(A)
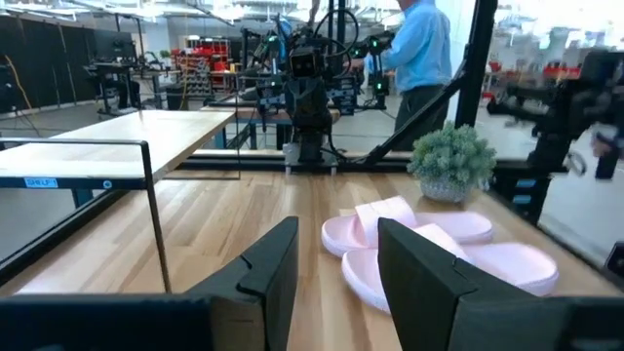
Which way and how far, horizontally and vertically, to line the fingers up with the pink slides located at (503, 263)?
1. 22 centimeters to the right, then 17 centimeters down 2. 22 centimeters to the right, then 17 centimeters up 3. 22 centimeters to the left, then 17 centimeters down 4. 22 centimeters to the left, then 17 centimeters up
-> 1
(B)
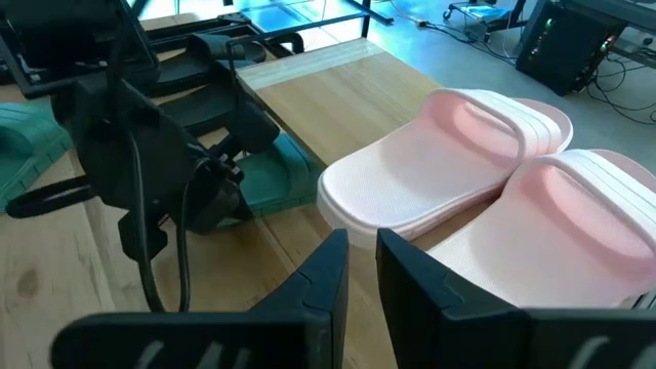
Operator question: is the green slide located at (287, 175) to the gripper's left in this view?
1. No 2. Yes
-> 2
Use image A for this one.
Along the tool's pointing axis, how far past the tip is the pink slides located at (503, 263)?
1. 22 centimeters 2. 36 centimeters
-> 1
